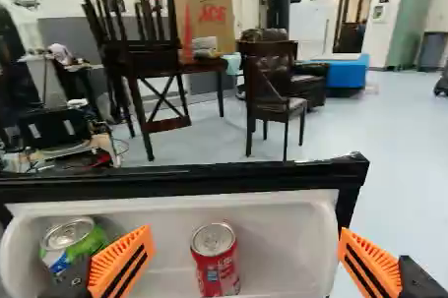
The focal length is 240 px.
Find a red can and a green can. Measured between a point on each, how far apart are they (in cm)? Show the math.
Red can: pixel (217, 264), depth: about 26.5 cm
Green can: pixel (73, 244), depth: about 25.2 cm
Difference in the image plane: about 15.6 cm
Depth difference = 26.5 - 25.2 = 1.3 cm
Distance = sqrt(difference in the image plane^2 + depth difference^2) = sqrt(15.6^2 + 1.3^2) = 15.7 cm
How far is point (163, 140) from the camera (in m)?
2.493
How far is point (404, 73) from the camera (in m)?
6.089
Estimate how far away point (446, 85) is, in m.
3.694
